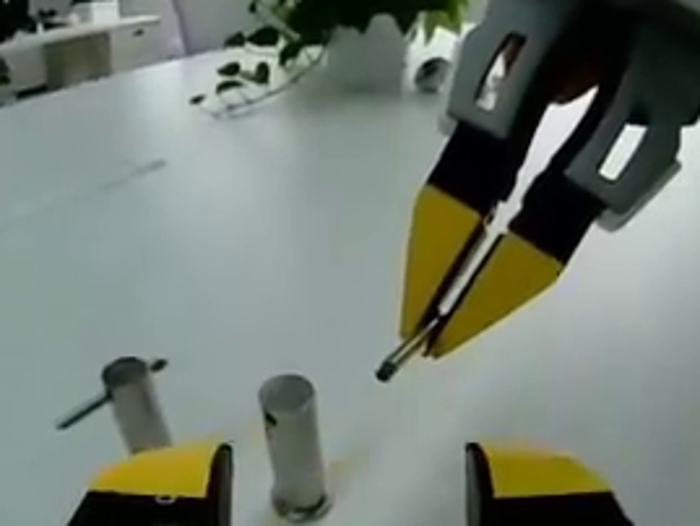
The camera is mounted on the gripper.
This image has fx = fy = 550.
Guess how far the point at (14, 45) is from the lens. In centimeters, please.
around 254cm

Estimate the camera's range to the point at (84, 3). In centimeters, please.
around 330cm

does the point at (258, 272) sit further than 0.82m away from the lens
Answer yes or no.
no

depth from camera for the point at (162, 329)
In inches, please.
around 13in

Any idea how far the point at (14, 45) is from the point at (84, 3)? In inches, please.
around 38in

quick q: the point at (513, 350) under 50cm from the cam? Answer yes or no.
yes

